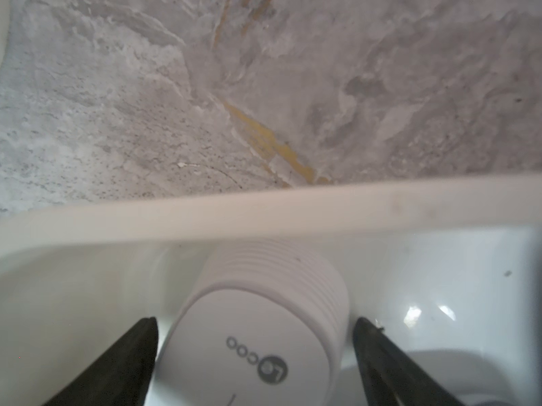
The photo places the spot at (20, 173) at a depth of 10.6cm.
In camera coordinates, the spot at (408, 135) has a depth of 9.2cm.
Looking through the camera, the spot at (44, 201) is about 10.7cm away.
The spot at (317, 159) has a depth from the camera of 9.6cm.
